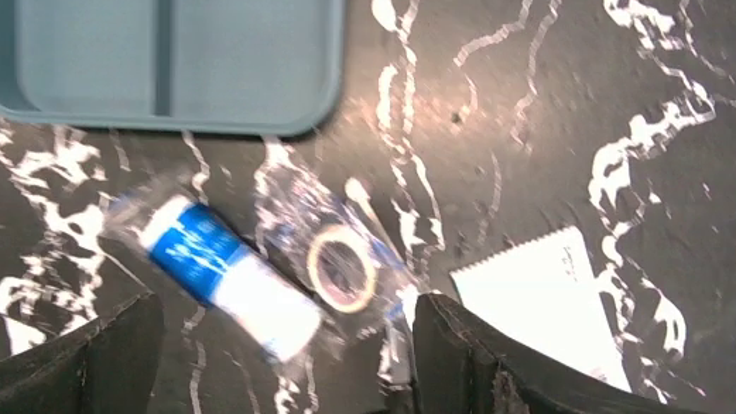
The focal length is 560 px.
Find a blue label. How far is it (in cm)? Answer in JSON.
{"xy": [198, 249], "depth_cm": 23.2}
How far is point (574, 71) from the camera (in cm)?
24.0
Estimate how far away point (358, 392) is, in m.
0.266
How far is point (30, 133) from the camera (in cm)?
26.2
